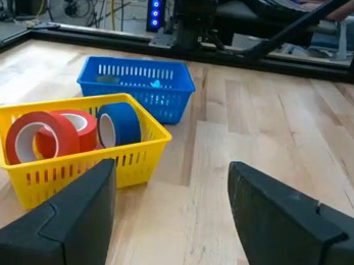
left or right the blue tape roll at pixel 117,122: Left
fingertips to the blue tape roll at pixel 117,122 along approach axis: 216 mm
